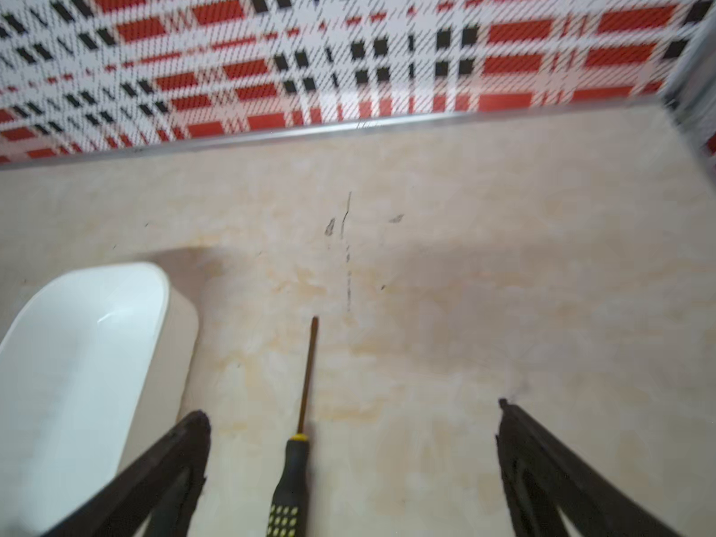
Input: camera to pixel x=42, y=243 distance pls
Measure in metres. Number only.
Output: 0.458
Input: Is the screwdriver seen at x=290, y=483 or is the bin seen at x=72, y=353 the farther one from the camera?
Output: bin
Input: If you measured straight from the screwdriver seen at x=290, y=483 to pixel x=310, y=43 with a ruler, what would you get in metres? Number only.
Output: 0.443
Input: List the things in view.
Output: A screwdriver, a white container, a beige marbled surface, a plaid material and two dark gripper fingers.
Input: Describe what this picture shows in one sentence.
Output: A screwdriver with a black and yellow handle lies beside a white container on a beige marbled surface, with a red, black and white plaid material behind it and two dark gripper fingers at the bottom.
